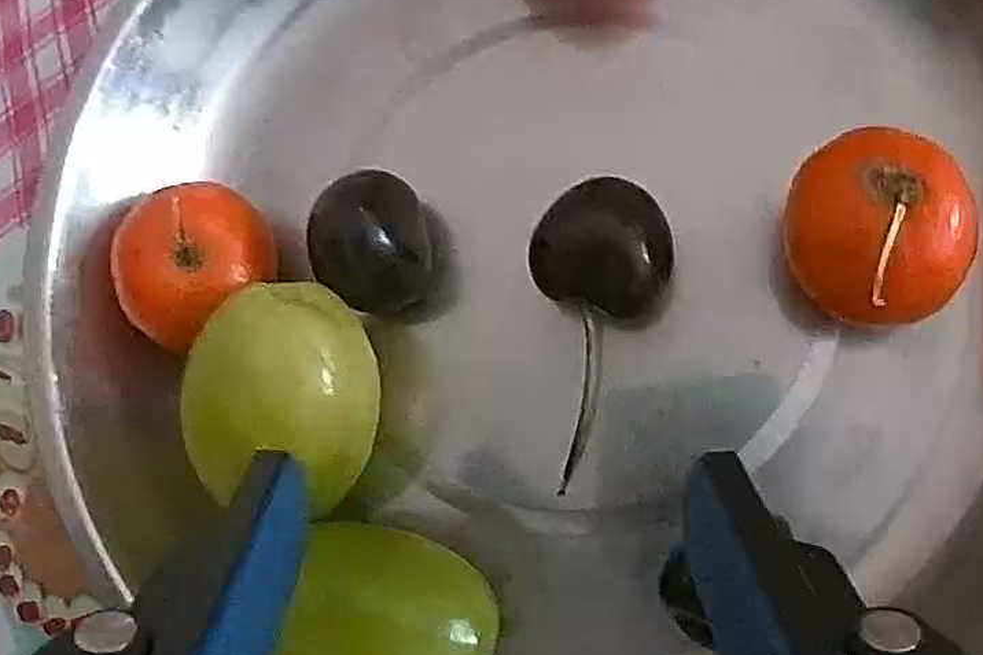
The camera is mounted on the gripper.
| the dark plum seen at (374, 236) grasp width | 28 mm |
